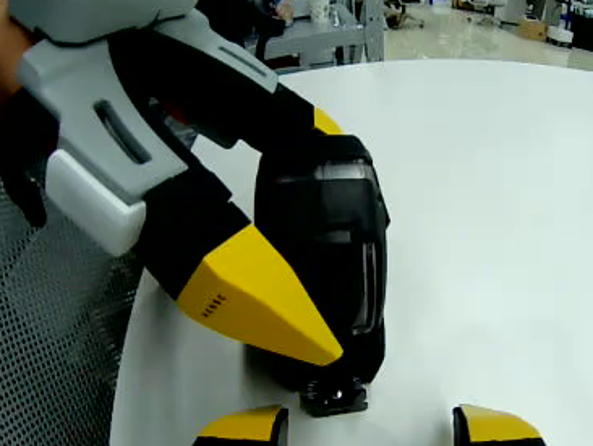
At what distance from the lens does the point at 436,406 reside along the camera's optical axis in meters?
0.12

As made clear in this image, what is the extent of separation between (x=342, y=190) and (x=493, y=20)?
534.8 cm

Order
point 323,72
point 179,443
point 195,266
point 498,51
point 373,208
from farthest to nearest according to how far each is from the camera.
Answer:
1. point 498,51
2. point 323,72
3. point 179,443
4. point 373,208
5. point 195,266

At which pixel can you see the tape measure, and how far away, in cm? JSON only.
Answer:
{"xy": [339, 242], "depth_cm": 10.3}

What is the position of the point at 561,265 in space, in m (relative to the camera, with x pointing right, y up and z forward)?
(0.151, -0.022, 0.154)

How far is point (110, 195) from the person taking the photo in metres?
0.08

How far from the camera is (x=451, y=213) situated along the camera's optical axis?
7.91 inches

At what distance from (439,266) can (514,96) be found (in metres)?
0.28

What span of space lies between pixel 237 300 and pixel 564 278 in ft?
0.57

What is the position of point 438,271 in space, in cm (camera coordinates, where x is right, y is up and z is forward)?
(7.5, -2.6, 17.1)

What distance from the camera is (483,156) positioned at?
241 mm

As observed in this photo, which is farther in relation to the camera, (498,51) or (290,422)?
(498,51)

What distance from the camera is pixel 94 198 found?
0.261 ft

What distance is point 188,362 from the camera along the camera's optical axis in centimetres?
16.1

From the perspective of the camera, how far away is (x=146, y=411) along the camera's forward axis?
14.3 cm

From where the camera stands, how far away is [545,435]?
0.10 metres

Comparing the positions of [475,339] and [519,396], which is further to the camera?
[475,339]

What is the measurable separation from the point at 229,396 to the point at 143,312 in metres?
0.08
